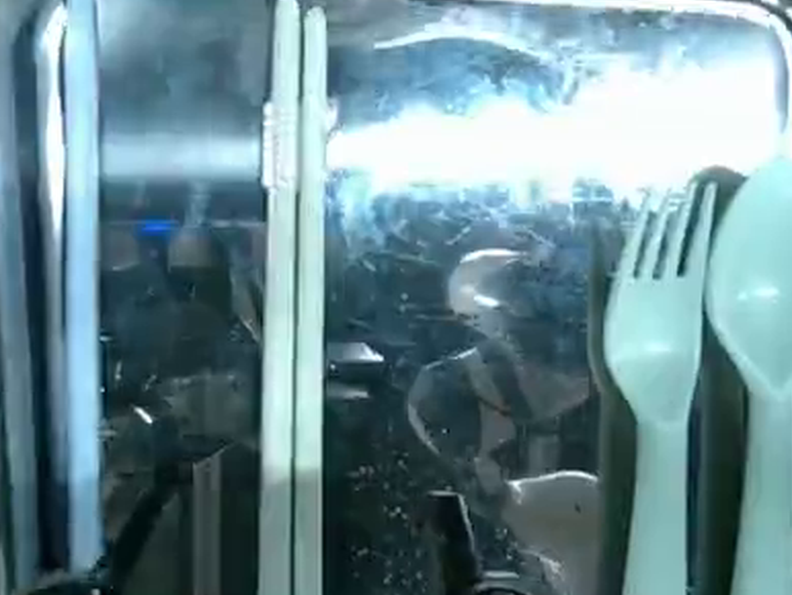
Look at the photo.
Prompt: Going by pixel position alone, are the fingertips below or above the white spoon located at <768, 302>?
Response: below

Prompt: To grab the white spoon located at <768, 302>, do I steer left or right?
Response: right

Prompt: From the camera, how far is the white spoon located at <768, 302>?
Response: 18.5 cm

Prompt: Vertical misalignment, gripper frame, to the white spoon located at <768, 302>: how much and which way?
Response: 3.9 cm up

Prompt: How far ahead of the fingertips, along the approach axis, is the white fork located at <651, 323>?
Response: 3.1 cm

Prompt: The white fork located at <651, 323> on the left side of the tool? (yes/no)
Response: no

